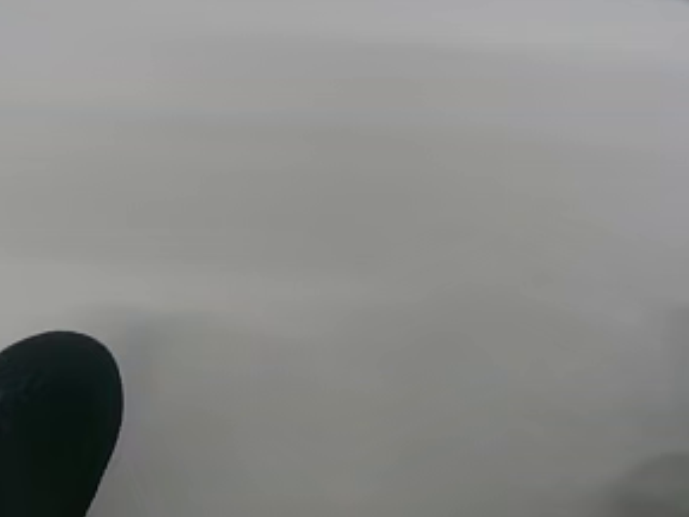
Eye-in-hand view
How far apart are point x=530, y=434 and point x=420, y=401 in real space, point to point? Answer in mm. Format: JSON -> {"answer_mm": 14}
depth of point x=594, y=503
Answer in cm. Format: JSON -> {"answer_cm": 10.5}
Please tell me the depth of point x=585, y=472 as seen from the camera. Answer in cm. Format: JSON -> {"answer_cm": 10.9}
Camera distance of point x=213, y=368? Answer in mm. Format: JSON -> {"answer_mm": 120}
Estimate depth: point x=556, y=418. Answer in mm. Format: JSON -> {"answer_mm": 114}
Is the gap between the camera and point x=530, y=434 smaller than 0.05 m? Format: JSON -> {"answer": false}
